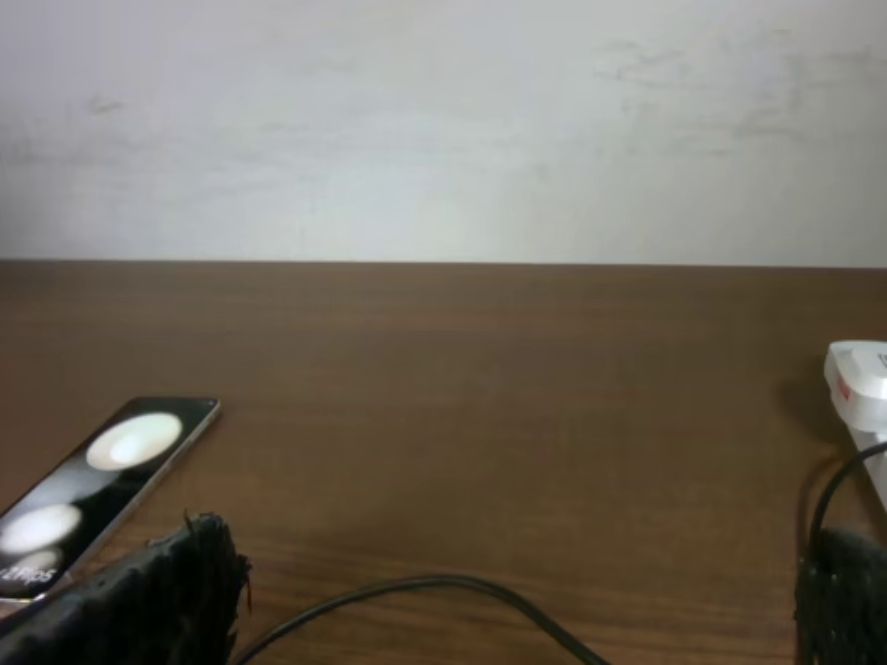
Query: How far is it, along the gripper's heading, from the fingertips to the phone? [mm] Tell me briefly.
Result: About 179 millimetres, forward only.
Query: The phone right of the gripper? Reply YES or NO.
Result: NO
